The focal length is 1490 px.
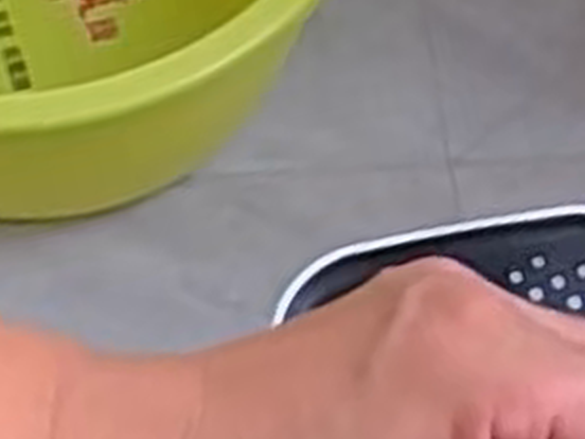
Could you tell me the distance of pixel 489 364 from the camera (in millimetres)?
251

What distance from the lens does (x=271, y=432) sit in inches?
10.07

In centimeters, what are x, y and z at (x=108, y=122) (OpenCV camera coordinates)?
(-9.2, -4.9, 75.7)

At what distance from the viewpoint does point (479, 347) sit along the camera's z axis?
252mm

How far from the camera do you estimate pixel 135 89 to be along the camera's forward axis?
0.759m

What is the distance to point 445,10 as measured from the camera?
1.023 m

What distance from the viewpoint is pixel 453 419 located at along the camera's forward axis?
25.3 cm

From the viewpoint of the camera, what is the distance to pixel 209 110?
790mm

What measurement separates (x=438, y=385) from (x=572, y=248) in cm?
9.8

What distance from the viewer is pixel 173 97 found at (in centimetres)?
76.7

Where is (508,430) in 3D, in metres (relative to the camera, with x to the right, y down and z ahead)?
(0.037, 0.036, 0.255)

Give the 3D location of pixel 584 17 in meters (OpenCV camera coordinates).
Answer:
(0.203, -0.141, 1.025)

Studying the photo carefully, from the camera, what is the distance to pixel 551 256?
1.110 ft
